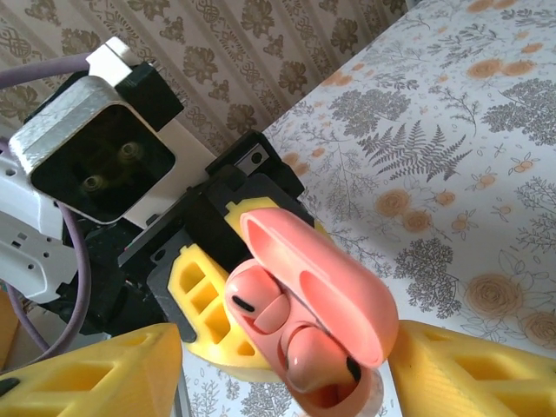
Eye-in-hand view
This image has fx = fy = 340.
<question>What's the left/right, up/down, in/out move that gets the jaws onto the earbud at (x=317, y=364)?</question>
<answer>0.8 cm right; 0.0 cm down; 0.9 cm back</answer>
